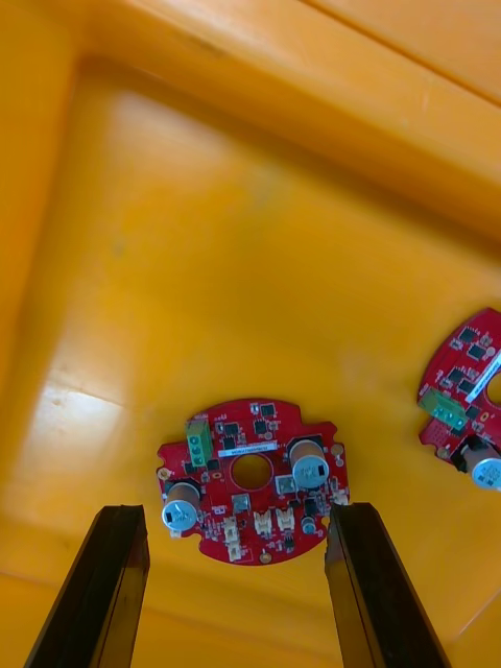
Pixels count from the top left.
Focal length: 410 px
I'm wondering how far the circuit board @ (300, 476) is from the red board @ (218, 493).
Approximately 4.4 cm.

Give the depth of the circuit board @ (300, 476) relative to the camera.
Approximately 18.0 cm.

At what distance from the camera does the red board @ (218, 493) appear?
Approximately 20.0 cm.

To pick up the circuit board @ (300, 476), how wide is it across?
Approximately 9.1 cm.

